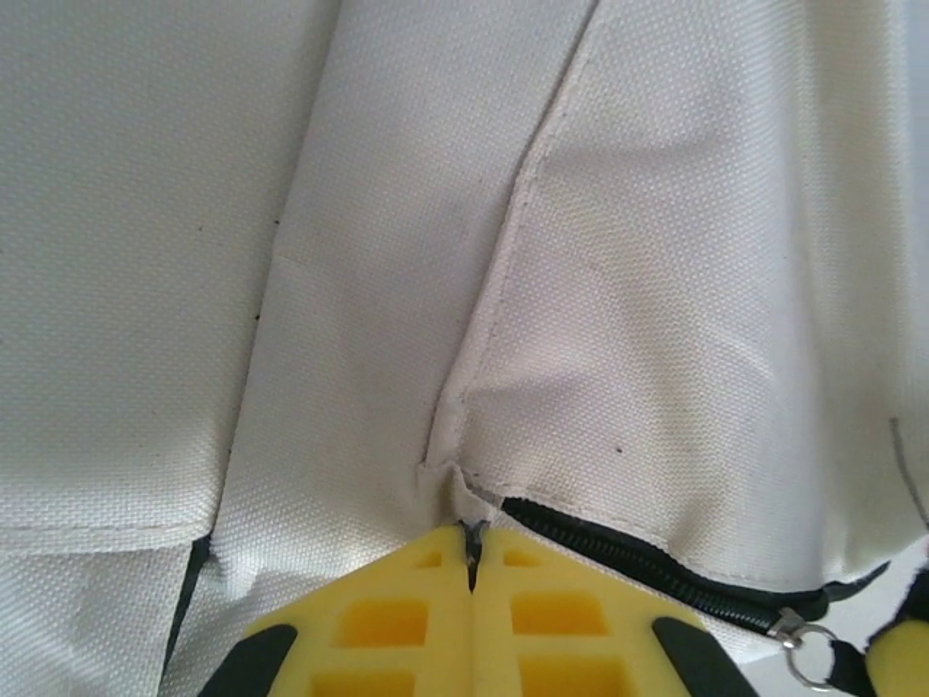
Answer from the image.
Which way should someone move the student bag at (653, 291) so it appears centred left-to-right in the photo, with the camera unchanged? Left
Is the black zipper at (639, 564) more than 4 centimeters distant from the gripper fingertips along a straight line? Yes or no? Yes
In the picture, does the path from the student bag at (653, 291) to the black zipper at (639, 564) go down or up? Down
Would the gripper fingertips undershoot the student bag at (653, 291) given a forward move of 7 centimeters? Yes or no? No
